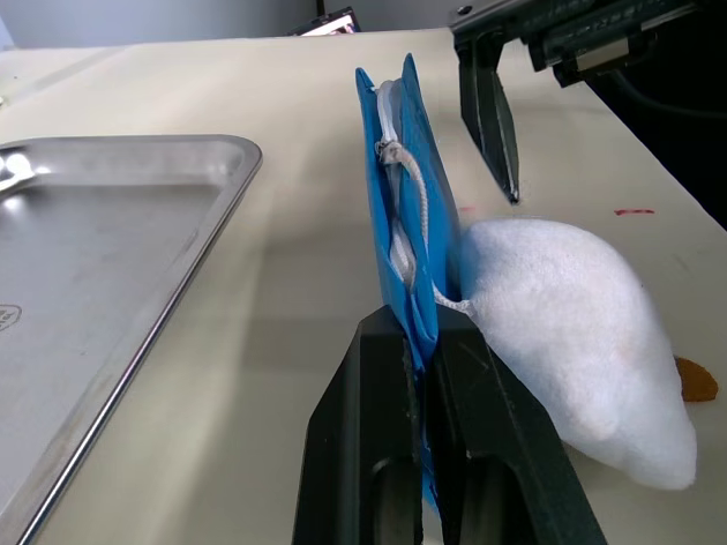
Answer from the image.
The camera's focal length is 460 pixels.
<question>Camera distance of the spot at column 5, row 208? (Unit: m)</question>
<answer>Around 0.304m</answer>
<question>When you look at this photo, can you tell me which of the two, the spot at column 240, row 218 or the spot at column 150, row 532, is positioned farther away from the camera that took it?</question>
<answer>The spot at column 240, row 218</answer>
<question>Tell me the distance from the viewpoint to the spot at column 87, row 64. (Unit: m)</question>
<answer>Around 0.644m</answer>
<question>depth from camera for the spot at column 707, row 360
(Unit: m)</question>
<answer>Around 0.157m</answer>
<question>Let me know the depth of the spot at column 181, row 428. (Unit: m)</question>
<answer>Around 0.154m</answer>
